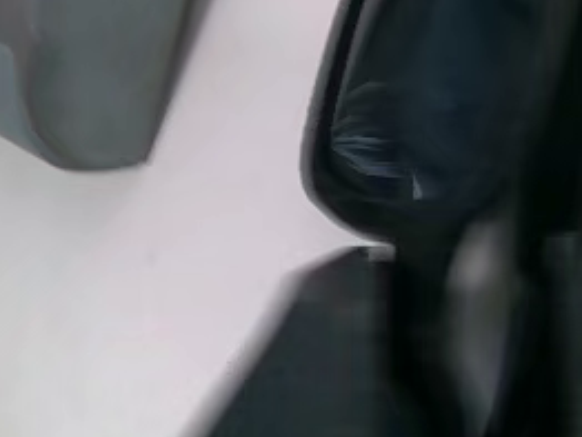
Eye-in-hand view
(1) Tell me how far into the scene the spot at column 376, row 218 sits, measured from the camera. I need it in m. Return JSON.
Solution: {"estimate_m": 0.107}
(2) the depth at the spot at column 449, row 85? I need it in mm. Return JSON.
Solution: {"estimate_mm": 107}
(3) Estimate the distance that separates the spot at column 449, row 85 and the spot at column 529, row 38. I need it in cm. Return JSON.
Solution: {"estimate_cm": 1.2}
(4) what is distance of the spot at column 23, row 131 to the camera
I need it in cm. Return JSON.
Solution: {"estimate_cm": 16.3}
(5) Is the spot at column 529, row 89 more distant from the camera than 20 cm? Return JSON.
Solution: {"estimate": false}
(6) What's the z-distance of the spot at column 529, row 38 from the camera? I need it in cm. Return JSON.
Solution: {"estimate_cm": 9.9}
